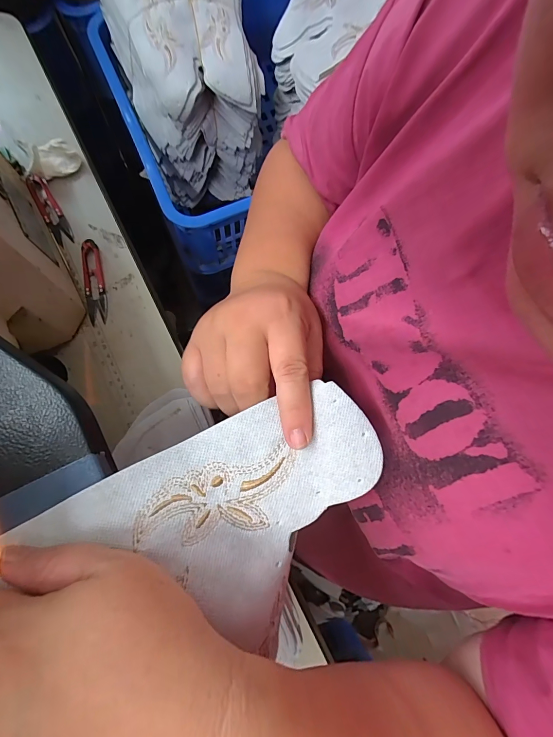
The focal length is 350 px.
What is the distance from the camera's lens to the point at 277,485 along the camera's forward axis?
200 millimetres

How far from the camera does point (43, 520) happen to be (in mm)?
174

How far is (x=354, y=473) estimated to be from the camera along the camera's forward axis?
19.9 cm

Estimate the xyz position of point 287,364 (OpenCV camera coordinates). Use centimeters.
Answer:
(0.6, -0.3, 19.7)

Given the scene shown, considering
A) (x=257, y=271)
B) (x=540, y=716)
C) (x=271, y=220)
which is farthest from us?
(x=271, y=220)

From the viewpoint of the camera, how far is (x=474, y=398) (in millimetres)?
197

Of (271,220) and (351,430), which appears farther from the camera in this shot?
(271,220)

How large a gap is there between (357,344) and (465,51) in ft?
0.531

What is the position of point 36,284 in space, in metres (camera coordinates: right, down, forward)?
(-0.221, -0.077, 0.306)

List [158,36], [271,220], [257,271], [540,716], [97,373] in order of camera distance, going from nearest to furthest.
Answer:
[540,716]
[257,271]
[271,220]
[97,373]
[158,36]

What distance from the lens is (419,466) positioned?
0.696ft

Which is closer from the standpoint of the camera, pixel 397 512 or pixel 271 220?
pixel 397 512

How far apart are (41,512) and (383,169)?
278 mm

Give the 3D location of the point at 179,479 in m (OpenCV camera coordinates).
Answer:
(-0.052, 0.059, 0.187)

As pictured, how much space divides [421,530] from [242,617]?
10.8 centimetres

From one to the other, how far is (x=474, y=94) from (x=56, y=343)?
409 mm

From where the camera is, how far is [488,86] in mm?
178

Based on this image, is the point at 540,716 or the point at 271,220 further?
the point at 271,220

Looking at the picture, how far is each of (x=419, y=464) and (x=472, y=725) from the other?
12.0cm

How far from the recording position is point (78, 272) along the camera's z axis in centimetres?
39.6

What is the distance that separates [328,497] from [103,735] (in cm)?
13.0

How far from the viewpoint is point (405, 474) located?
0.702 feet

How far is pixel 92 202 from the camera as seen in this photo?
0.417 m
